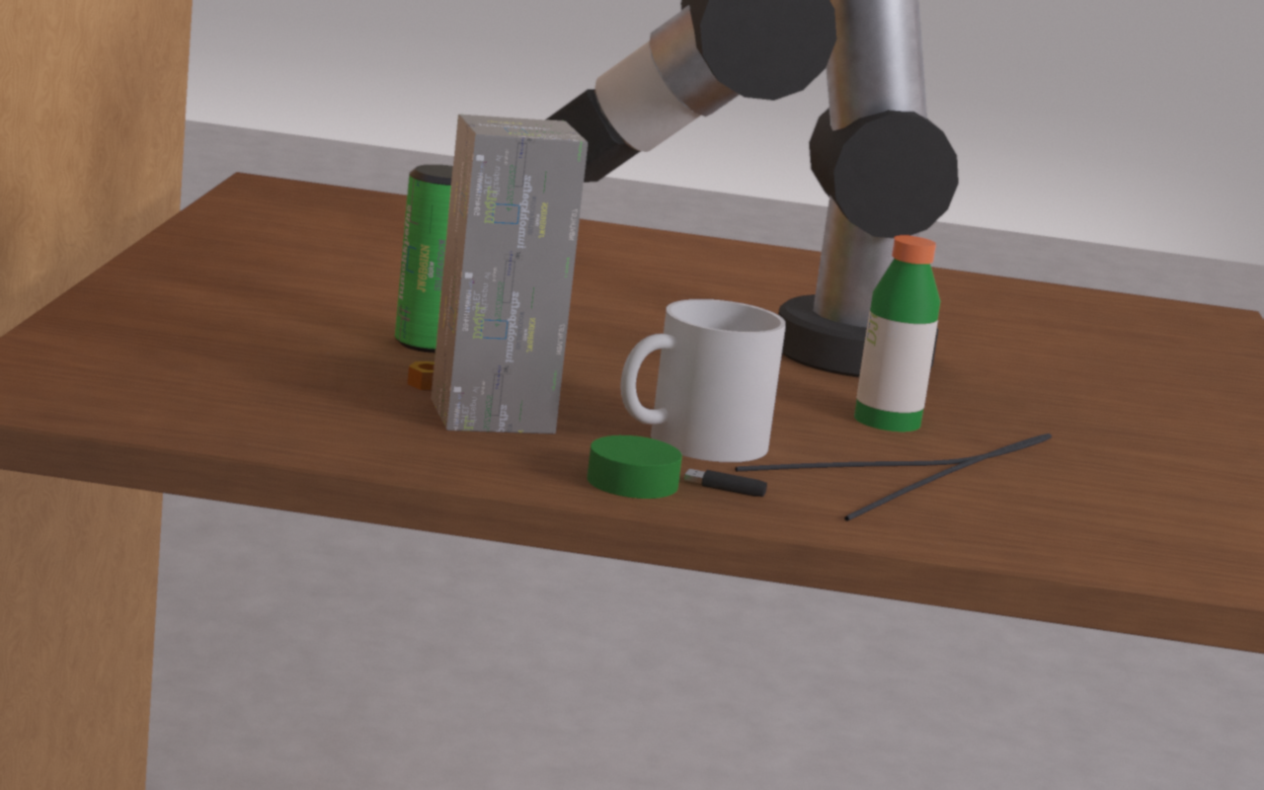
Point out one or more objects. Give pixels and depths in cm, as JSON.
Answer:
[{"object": "bottle", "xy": [900, 340], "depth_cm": 166.5}]

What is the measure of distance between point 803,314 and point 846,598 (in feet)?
5.61

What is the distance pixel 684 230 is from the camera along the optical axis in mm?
5750

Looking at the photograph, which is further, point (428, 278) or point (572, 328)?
point (572, 328)

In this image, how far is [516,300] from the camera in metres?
1.55

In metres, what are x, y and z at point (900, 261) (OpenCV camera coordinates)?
(0.191, -0.096, 1.664)

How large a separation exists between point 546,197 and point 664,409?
166mm

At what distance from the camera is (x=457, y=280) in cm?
155.0

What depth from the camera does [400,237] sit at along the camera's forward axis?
2.08 m

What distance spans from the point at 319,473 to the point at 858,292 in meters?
0.53

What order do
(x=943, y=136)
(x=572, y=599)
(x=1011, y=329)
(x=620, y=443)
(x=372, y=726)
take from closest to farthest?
(x=620, y=443) < (x=943, y=136) < (x=1011, y=329) < (x=372, y=726) < (x=572, y=599)

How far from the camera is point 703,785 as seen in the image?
2843 mm

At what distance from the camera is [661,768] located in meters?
2.87

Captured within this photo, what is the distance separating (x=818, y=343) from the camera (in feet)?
5.93

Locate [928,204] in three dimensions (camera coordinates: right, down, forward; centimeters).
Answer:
(22.7, -14.5, 178.1)

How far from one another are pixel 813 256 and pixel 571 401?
0.58m

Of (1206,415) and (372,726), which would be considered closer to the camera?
(1206,415)

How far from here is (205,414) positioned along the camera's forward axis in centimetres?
154.3
